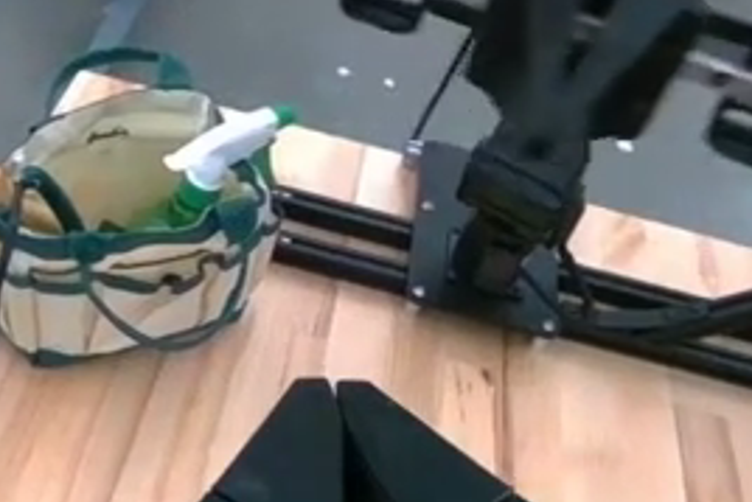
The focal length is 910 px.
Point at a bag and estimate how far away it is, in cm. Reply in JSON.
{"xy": [108, 287], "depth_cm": 57.1}
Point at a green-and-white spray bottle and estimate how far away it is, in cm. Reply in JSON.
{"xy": [225, 147], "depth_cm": 59.2}
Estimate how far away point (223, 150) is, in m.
0.592
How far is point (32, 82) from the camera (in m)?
2.243
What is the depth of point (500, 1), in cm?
32.5
